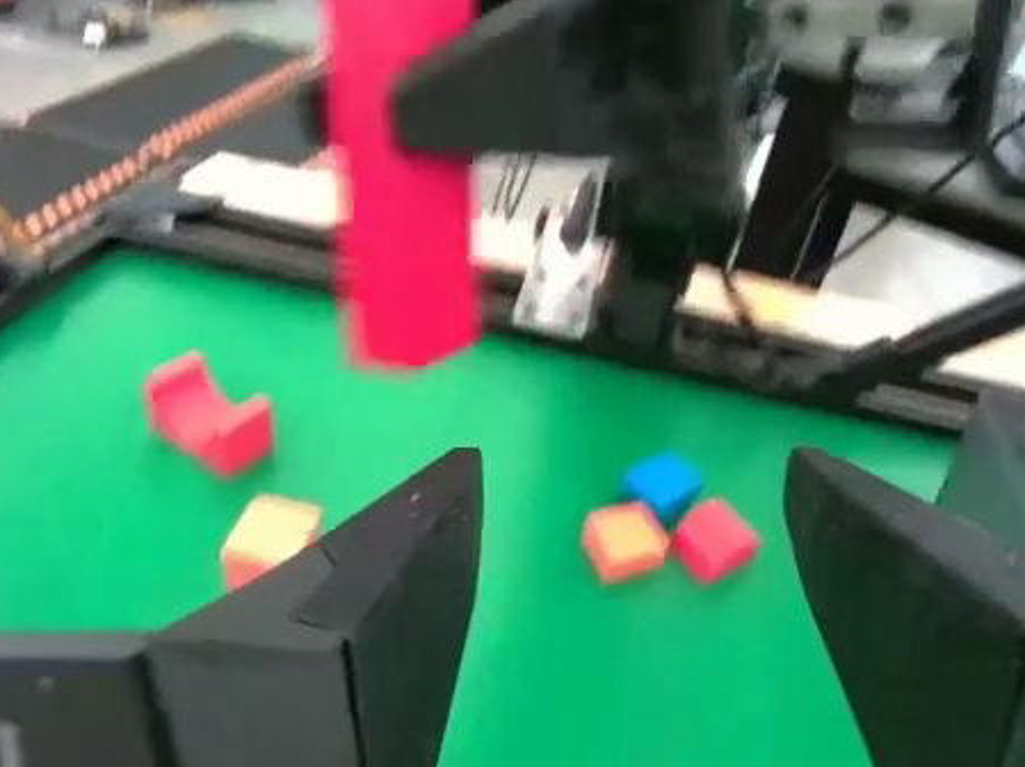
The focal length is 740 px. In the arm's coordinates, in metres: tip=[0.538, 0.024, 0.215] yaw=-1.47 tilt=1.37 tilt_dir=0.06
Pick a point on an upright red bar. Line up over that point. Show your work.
Upright red bar: at (396, 151)
Where the gripper would land: below the image
Gap right in the image ≈ -0.046 m
Gap up in the image ≈ 0.051 m
Image right, in the arm's axes = (cos(yaw), sin(yaw)) = (cos(-1.47), sin(-1.47)) = (0.101, -0.995)
Image up, in the arm's axes = (-sin(yaw), cos(yaw)) = (0.995, 0.101)
Move = gap right × image right + gap up × image up = -0.046 × (0.101, -0.995) + 0.051 × (0.995, 0.101) = (0.046, 0.051) m
Goal = tip + move = (0.538, 0.024) + (0.046, 0.051) = (0.584, 0.075) m
Length of the move = √(0.046² + 0.051²) = 0.069 m
Lined up already (within 0.02 m)? 0.069 ≥ 0.02, so no
